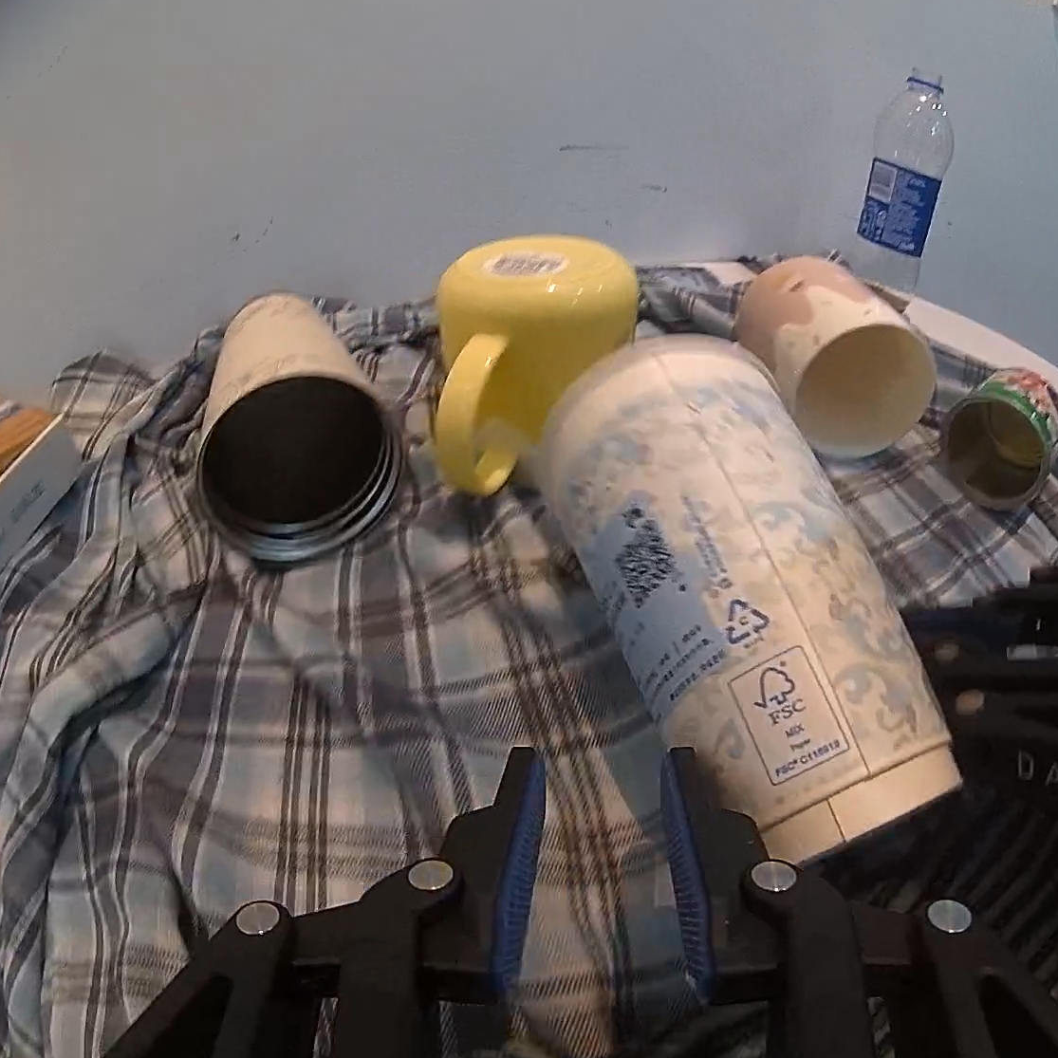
To fit around the tall white paper cup at (740,592), the fingers should spread 2.6 inches.
A string stretched from the plaid cloth at (166,733) to the tall white paper cup at (740,592) would measure 7.8 inches.
Checking the tall white paper cup at (740,592) against the yellow mug, the farther from the camera turns out to be the yellow mug.
The camera sees the plaid cloth at a depth of 6.5 inches.
